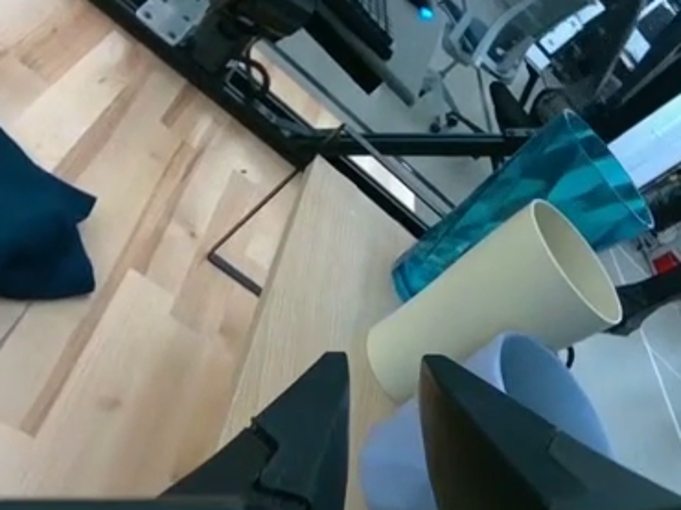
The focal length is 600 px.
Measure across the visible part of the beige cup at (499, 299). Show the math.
True size: about 15.4 cm
Opposite edges: (371, 364), (593, 253)
Apparent size = sqrt((593 - 371)^2 + (364 - 253)^2) = 248 px
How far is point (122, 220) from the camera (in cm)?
50.7
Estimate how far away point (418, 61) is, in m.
1.144
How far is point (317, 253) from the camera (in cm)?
41.9
